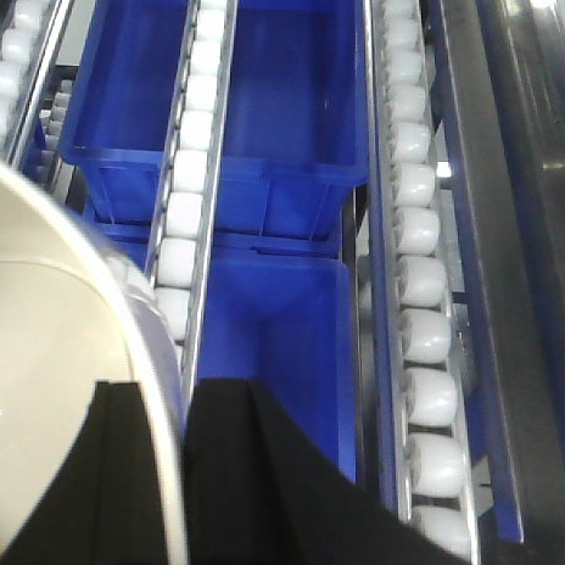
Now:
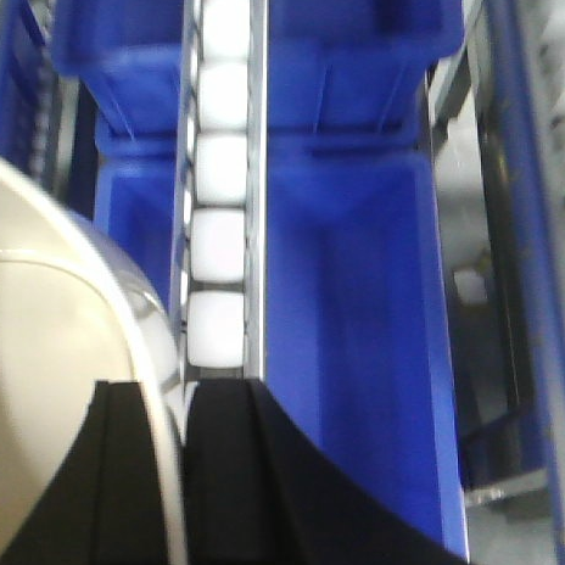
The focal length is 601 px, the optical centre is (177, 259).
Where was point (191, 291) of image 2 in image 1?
[155, 286]
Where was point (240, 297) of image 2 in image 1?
[187, 292]
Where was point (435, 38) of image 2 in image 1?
[350, 167]
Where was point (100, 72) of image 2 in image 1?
[96, 163]
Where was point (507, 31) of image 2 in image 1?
[373, 155]
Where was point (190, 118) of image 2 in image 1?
[166, 181]
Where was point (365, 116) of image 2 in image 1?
[300, 225]
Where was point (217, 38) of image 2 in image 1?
[189, 135]
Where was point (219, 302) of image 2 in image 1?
[173, 293]
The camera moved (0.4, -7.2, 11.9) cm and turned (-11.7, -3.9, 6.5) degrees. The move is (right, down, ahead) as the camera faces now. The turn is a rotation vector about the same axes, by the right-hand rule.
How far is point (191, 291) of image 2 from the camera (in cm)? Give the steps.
Match in image 1: (155, 286)
Lens distortion: small
Without the rotation = (155, 286) rotated by (11.7, 3.9, -6.5) degrees = (192, 163)
Shift in y = 163 − 291 = -128 px
Pixels from centre = 163 − 259 = -96 px
Depth = (focal length × move down − pixels from centre × move ahead) ÷ shift = (601 × (-7.2) − (-96) × 11.9) ÷ (-128) = (-4327.2 − (-1142.4)) ÷ (-128) = -3184.8 ÷ (-128) = 24.9 cm
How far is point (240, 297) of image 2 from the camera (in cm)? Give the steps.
Match in image 1: (187, 292)
Lens distortion: small
Without the rotation = (187, 292) rotated by (11.7, 3.9, -6.5) degrees = (225, 165)
Shift in y = 165 − 297 = -132 px
Pixels from centre = 165 − 259 = -94 px
Depth = (focal length × move down − pixels from centre × move ahead) ÷ shift = (601 × (-7.2) − (-94) × 11.9) ÷ (-132) = (-4327.2 − (-1118.6)) ÷ (-132) = -3208.6 ÷ (-132) = 24.3 cm
